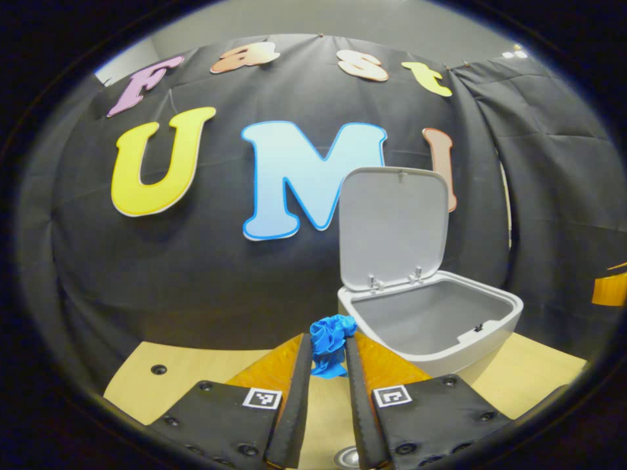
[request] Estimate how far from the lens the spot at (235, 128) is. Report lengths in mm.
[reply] Its depth is about 461 mm.
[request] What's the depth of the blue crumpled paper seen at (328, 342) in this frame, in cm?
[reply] Around 12.4 cm.
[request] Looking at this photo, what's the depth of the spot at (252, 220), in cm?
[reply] 45.8 cm.
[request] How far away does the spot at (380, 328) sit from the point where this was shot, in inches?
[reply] Roughly 12.6 in.
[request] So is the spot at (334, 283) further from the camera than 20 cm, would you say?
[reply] yes
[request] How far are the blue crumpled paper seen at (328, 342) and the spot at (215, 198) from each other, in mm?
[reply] About 445 mm.
